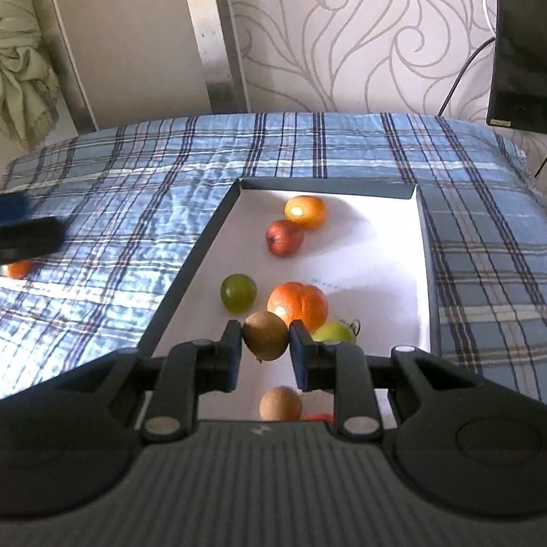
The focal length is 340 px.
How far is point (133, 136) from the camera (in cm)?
50.3
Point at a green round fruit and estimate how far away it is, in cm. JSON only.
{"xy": [238, 292], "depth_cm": 24.2}
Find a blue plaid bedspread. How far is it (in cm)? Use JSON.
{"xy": [303, 147], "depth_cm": 43.6}
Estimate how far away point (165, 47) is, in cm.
52.0
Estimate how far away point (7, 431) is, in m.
0.04
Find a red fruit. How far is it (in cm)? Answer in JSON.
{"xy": [284, 237], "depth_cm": 27.9}
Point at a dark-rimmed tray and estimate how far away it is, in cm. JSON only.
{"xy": [189, 261], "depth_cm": 25.0}
